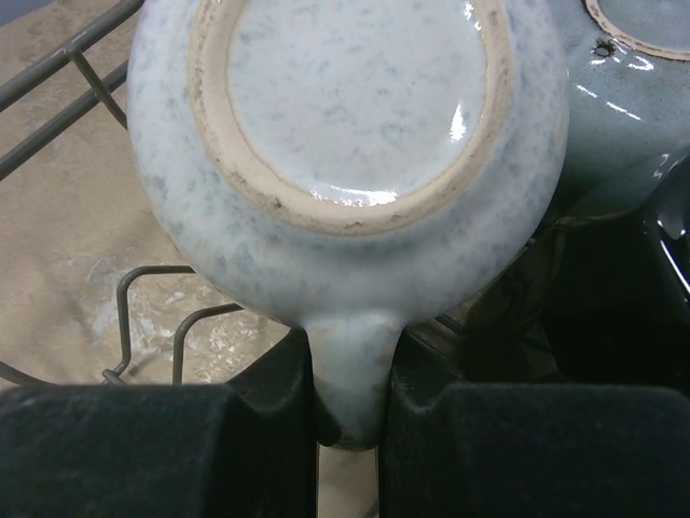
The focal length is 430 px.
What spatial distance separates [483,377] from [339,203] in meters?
0.116

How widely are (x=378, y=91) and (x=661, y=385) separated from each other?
0.077m

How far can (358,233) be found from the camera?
71 mm

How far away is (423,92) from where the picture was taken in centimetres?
7.2

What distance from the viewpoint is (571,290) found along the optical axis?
0.100 metres

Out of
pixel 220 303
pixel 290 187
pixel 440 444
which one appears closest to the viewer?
pixel 440 444

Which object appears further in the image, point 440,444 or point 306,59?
point 306,59

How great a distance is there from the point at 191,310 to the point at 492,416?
181 mm

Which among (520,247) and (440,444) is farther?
(520,247)

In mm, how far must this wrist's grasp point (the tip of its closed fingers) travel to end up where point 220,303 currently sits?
74

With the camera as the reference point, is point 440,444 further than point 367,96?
No

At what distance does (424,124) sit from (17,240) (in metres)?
0.227

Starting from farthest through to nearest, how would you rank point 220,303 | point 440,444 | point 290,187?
point 220,303, point 290,187, point 440,444

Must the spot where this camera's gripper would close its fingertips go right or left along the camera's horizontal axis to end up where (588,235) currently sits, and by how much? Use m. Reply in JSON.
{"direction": "right", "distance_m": 0.055}

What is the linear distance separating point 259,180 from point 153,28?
0.037 m

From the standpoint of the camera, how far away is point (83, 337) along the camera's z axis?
0.189m

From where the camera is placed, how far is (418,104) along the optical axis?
0.237 feet

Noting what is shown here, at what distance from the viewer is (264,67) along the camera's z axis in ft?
0.236

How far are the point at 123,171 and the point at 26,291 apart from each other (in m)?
0.076

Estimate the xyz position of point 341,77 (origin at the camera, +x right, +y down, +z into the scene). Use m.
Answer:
(-0.002, -0.032, 0.072)

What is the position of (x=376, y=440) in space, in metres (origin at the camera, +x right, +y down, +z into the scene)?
(0.005, 0.039, 0.093)

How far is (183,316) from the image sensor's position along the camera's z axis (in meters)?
0.192

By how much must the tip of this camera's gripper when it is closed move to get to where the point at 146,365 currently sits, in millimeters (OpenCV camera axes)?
(-89, 28, 34)

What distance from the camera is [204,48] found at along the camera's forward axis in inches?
2.79

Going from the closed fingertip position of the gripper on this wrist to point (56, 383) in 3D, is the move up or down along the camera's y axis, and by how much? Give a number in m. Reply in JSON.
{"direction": "down", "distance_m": 0.037}

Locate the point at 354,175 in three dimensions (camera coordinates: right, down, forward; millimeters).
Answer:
(0, -15, 71)

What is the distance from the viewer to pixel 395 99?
72 mm
